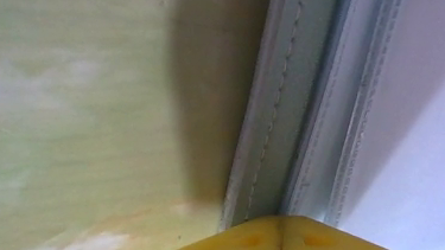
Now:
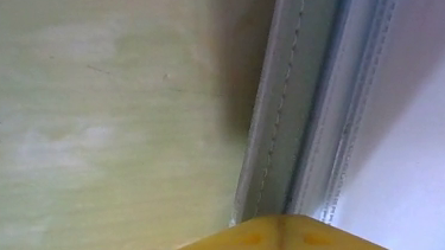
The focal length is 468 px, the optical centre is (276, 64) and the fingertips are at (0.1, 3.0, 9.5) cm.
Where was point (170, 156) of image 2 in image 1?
[167, 101]
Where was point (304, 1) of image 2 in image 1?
out of view
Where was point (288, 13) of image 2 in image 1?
out of view
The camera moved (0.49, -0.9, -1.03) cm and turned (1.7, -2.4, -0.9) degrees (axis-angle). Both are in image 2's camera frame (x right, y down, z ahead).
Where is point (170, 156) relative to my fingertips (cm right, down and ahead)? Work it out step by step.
Same point in image 1: (167, 101)
Lens distortion: small
Corrected for the turn = (167, 101) rotated by (-1.7, 2.4, 0.9) degrees = (187, 113)
Parallax in y = 113 - 156 = -43 px
Pixels from centre = 113 - 64 = 49 px
Depth = (focal length * move down - pixels from centre * move ahead) / parallax = (468 * (-0.9) - 49 * (-1.03)) / (-43) = (-421.2 - (-50.47)) / (-43) = -370.73 / (-43) = 8.6 cm
Right of the camera = (x - centre x) * depth / focal length = (170 - 276) * 8.6 / 468 = -1.9 cm
Down from the camera = (y - centre y) * depth / focal length = (156 - 64) * 8.6 / 468 = 1.7 cm
From the fingertips = (right, down, depth) - fingertips = (-1.9, 1.7, 8.6) - (0.1, 3.0, 9.5) = (-2.0, -1.3, -0.9) cm
Between the fingers? maybe
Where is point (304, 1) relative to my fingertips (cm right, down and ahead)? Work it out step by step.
Same point in image 1: out of view, so can't triangulate
Depth by eye ≈ 8.0 cm
Right of the camera = (x - centre x) * depth / focal length = (304 - 276) * 8.0 / 468 = 0.5 cm
Down from the camera = (y - centre y) * depth / focal length = (1 - 64) * 8.0 / 468 = -1.1 cm
From the fingertips = (right, down, depth) - fingertips = (0.5, -1.1, 8.0) - (0.1, 3.0, 9.5) = (0.4, -4.1, -1.5) cm
Between the fingers? no
